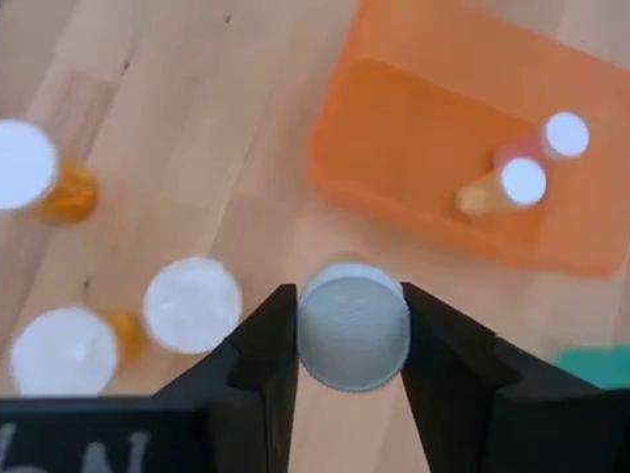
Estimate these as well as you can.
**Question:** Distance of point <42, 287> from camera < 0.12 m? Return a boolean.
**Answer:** false

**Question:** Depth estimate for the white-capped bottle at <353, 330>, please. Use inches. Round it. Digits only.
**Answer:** 4

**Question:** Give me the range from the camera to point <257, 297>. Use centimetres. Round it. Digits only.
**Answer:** 27

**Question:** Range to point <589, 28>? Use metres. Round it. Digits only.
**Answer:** 0.33

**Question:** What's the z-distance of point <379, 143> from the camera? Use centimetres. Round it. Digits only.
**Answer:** 29

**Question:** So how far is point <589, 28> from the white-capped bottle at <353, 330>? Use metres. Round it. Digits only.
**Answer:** 0.37

